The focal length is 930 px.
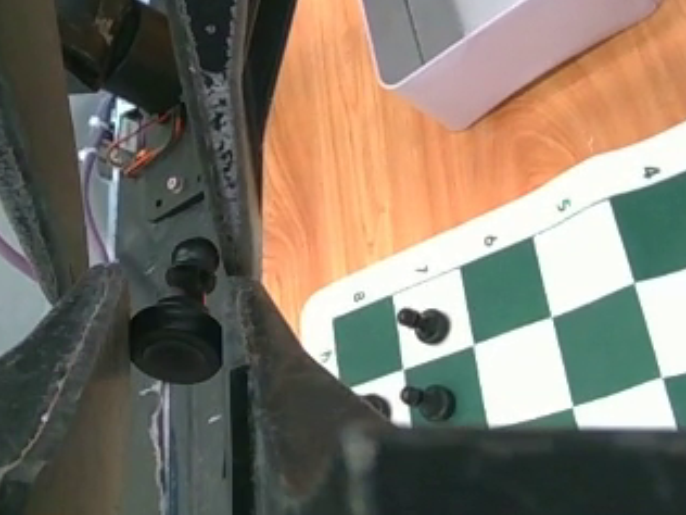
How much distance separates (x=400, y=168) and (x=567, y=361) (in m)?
0.136

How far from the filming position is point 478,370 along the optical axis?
405 millimetres

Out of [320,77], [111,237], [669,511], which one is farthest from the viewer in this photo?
[111,237]

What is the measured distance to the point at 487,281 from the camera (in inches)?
16.35

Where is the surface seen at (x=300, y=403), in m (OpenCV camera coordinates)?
(-0.004, 0.014, 0.092)

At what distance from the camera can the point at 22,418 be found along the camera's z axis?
8.5 centimetres

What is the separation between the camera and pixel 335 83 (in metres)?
0.521

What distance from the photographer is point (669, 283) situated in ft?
1.190

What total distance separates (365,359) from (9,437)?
37.0cm

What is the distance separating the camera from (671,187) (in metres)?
0.372

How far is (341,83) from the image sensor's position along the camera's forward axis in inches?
20.37

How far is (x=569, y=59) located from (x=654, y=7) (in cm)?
4.0

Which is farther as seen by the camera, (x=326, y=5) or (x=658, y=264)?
(x=326, y=5)

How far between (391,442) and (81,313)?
0.092 meters

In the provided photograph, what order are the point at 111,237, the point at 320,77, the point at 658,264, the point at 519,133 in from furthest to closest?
the point at 111,237, the point at 320,77, the point at 519,133, the point at 658,264

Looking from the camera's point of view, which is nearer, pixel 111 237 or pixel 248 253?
pixel 248 253

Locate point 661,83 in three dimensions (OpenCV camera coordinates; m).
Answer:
(0.127, -0.071, 0.391)

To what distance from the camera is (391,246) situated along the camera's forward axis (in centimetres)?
45.9

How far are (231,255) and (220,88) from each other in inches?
1.14

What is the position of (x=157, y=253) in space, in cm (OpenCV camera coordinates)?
(-11.7, -0.3, 57.5)

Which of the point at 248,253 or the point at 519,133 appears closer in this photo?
the point at 248,253

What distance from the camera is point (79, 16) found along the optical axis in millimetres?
511

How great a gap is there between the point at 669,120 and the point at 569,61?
5.8 centimetres
